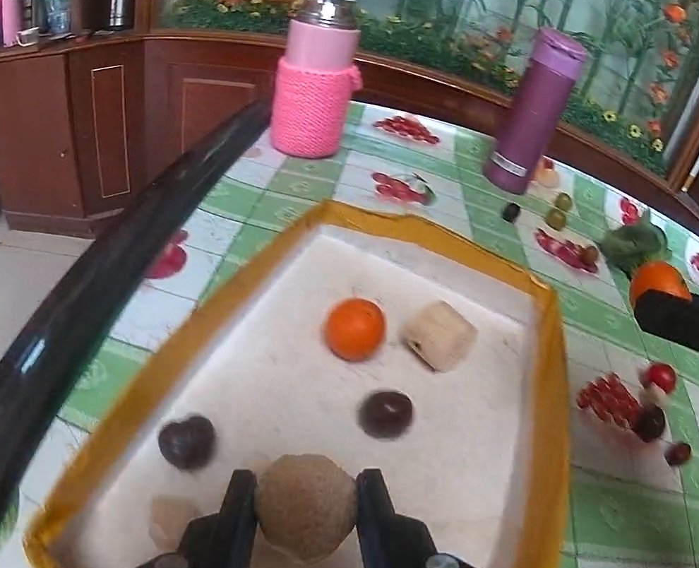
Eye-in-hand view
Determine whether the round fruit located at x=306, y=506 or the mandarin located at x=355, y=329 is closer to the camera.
The round fruit.
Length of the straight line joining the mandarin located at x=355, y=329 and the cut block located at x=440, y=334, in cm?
Around 5.0 cm.
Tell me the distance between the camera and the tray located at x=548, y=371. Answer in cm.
Around 24.4 cm.
